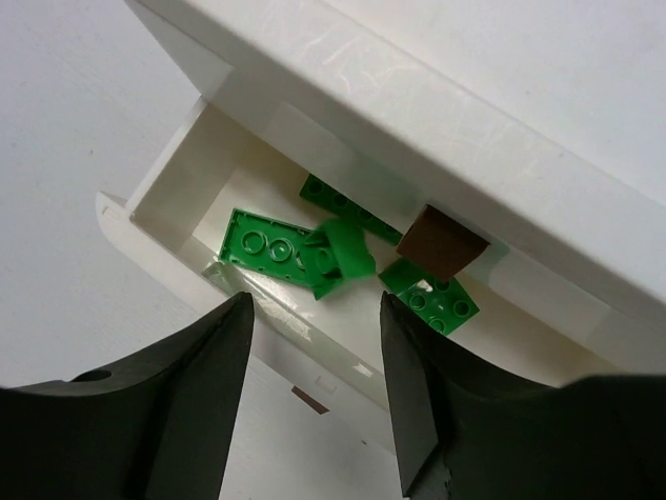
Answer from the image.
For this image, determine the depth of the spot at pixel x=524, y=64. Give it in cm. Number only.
8.9
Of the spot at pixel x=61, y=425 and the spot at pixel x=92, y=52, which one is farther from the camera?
spot at pixel x=92, y=52
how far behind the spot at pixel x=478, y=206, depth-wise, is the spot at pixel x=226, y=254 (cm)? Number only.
15.0
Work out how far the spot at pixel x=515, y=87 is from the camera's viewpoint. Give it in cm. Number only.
8.8
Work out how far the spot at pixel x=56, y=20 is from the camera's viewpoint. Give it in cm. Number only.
36.2
